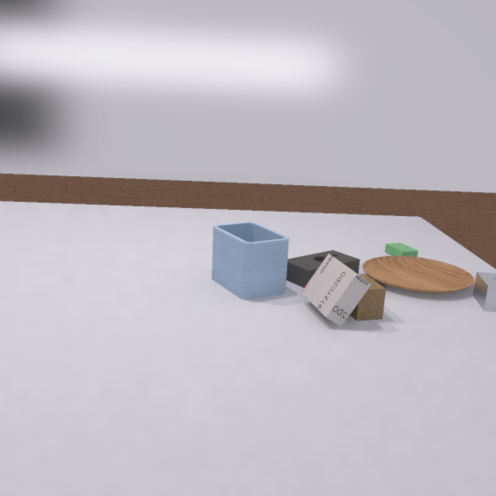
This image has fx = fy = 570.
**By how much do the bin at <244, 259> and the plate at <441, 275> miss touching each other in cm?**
15.2

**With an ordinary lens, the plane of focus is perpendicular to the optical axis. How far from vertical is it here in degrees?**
16

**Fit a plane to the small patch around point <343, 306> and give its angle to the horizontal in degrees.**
90

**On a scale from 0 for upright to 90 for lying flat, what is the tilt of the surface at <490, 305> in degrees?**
1

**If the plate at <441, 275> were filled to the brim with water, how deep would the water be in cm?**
1.2

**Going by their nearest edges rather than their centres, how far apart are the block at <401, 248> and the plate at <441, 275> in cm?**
2.0

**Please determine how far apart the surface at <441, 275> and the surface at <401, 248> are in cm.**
11.8

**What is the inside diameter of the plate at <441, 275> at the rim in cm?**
17.9

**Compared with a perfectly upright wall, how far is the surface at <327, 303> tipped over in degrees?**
33

